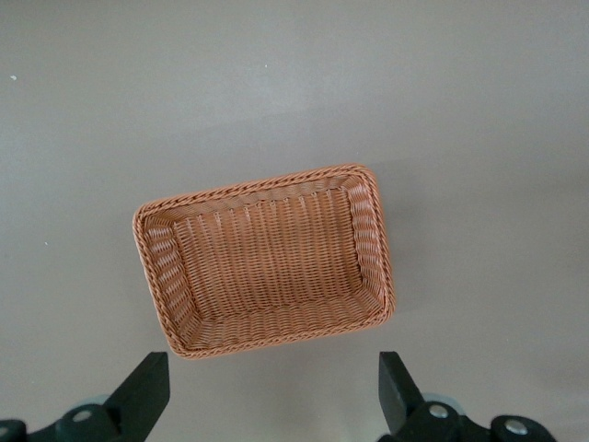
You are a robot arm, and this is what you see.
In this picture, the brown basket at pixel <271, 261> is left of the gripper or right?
left
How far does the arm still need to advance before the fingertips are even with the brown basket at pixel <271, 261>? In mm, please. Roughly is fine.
about 399mm
